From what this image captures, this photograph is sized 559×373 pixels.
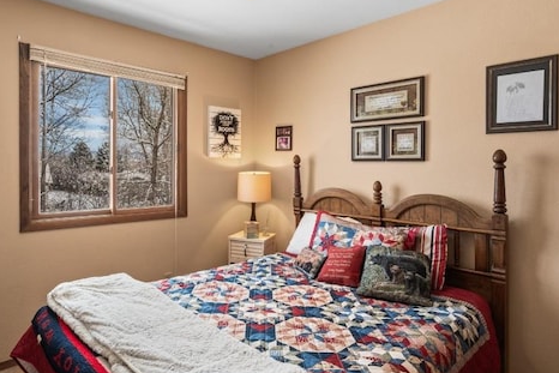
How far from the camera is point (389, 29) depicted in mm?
2928

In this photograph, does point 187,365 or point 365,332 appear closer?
point 187,365

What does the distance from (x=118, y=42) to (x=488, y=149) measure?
293 cm

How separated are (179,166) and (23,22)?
1668mm

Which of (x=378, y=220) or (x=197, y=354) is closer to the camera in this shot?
(x=197, y=354)

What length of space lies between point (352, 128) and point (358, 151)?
0.21 meters

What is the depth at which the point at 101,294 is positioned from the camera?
77.3 inches

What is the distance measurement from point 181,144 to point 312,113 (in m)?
1.30

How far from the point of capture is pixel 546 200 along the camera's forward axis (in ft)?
7.65

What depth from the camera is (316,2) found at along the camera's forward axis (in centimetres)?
263

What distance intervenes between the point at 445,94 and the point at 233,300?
205 centimetres

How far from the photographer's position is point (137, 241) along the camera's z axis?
3.11 m

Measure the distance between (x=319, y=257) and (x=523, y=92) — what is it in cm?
167

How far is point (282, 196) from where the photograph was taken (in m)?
3.84

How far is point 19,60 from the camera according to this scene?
2.35 metres

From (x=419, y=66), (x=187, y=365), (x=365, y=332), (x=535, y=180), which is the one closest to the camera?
(x=187, y=365)

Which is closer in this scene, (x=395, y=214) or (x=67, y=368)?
(x=67, y=368)

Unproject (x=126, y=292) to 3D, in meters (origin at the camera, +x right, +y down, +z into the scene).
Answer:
(-0.88, 0.60, 2.04)

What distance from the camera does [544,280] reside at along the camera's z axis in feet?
7.79

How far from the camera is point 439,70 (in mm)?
2693

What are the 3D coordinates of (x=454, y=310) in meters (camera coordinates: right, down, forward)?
(0.95, 0.67, 2.14)

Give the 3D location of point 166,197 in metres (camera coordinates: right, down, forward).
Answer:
(-1.09, 0.10, 3.37)

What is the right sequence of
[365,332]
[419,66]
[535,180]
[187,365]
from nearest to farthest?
[187,365], [365,332], [535,180], [419,66]
